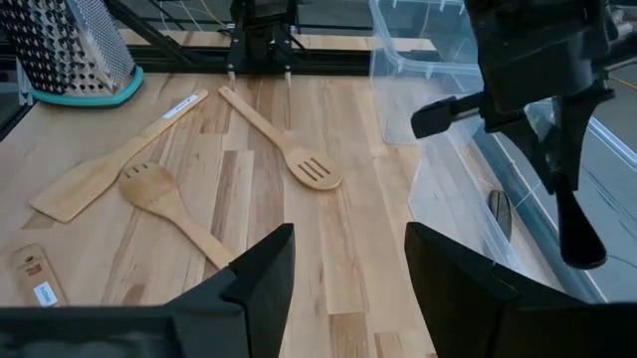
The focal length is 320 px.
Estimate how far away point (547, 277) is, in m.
0.38
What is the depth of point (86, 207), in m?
0.40
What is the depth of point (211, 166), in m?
0.46
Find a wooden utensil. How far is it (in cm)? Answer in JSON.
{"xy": [70, 194], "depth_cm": 40.3}
